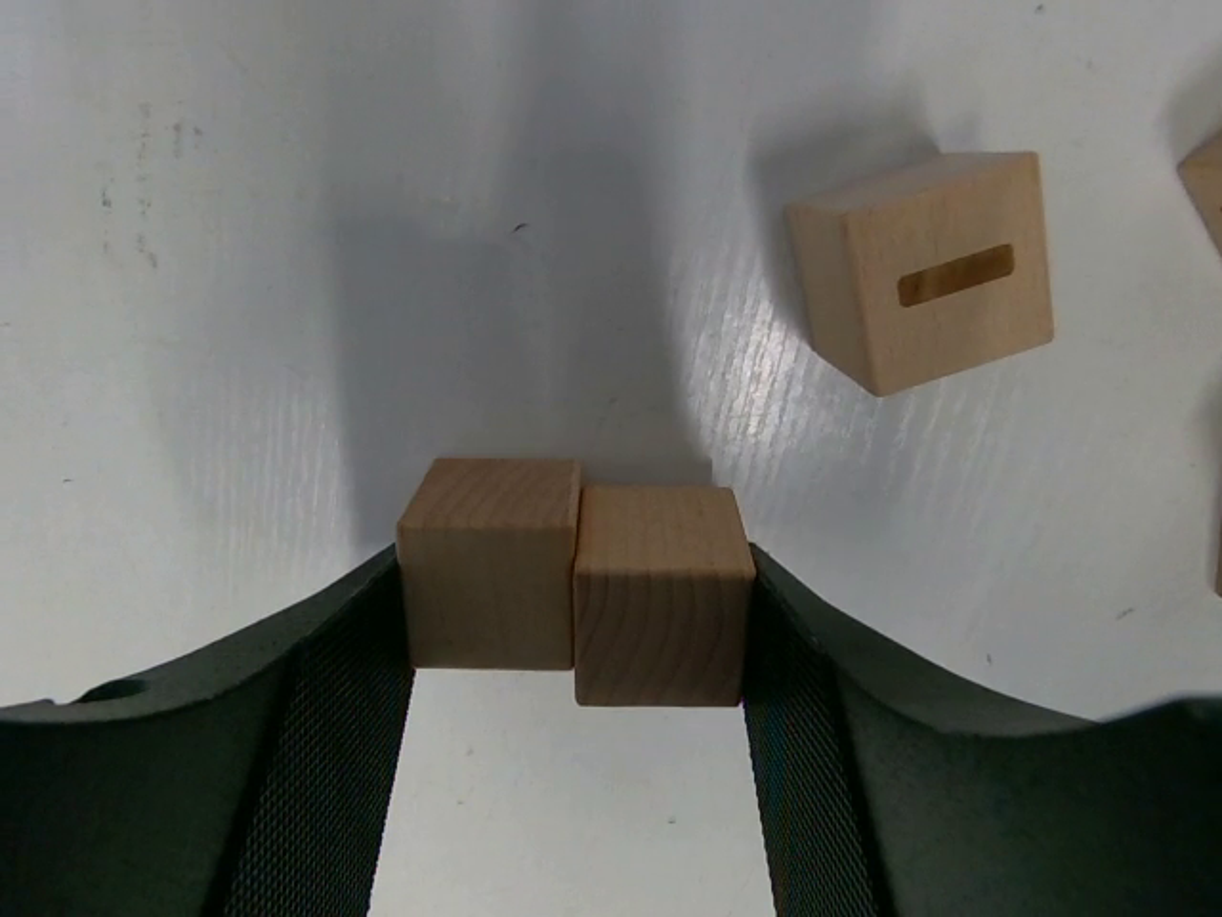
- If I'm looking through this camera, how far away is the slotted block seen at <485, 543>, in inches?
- 5 inches
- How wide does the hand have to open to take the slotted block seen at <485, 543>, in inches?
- 1 inch
